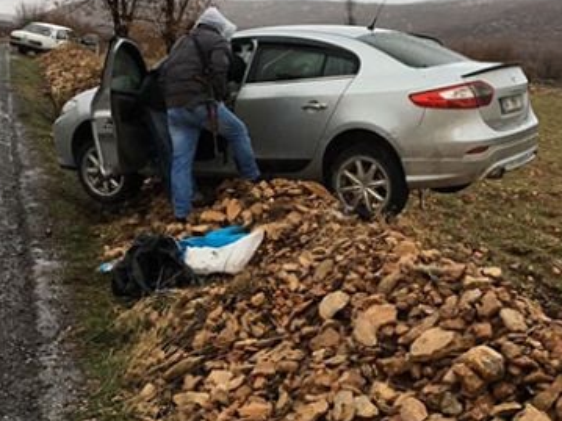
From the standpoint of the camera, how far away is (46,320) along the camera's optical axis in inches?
211

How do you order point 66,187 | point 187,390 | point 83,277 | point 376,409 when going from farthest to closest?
point 66,187, point 83,277, point 187,390, point 376,409

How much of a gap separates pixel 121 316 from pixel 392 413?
87.3 inches

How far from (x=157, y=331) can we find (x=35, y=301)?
1.09 m

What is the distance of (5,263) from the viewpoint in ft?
21.1

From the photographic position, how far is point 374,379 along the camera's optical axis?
12.8 ft

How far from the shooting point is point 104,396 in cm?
441

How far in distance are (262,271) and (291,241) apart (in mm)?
600

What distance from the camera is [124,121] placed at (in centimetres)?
704

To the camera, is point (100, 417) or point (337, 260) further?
point (337, 260)

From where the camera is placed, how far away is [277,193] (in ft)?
22.3

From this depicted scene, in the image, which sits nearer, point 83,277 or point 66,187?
point 83,277

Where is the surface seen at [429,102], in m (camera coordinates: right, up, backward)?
(1.09, 0.80, -6.06)

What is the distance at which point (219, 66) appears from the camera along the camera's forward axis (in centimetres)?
656

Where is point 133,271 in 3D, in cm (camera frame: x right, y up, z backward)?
(-97, -40, -566)

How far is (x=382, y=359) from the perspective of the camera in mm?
4007

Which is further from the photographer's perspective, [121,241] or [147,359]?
[121,241]

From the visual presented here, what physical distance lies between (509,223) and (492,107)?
2.53m

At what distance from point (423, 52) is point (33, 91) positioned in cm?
1305

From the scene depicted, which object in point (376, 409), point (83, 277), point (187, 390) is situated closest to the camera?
point (376, 409)

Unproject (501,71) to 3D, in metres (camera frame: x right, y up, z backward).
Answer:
(1.74, 1.10, -6.43)

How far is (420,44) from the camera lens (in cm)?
689

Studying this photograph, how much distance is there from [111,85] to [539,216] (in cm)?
475
